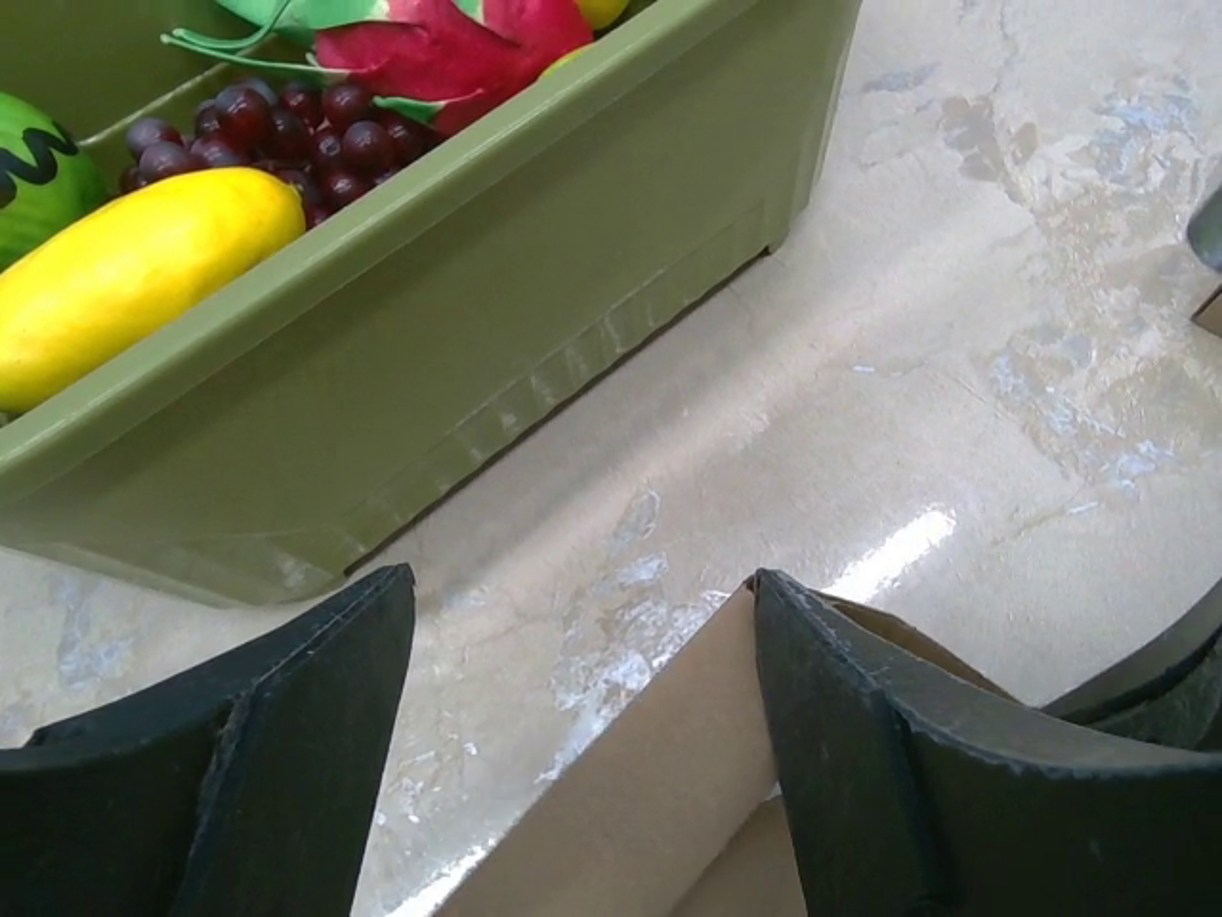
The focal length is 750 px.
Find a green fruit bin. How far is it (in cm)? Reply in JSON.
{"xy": [252, 449], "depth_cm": 19.6}
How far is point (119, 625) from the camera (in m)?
0.308
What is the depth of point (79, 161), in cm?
28.6
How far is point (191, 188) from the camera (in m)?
0.243
